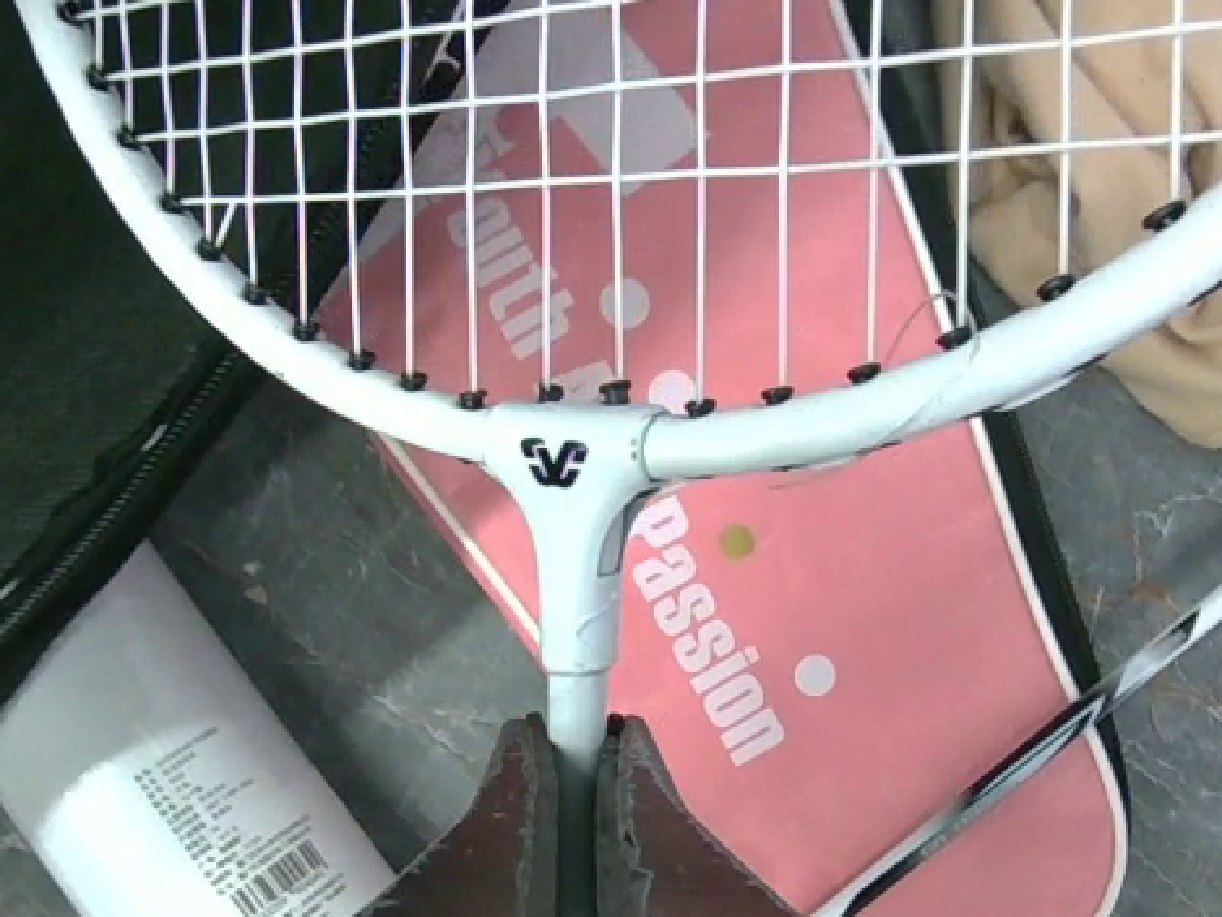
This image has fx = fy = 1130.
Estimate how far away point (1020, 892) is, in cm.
28.0
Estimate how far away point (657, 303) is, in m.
0.267
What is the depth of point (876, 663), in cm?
27.9
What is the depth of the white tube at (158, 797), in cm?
25.6
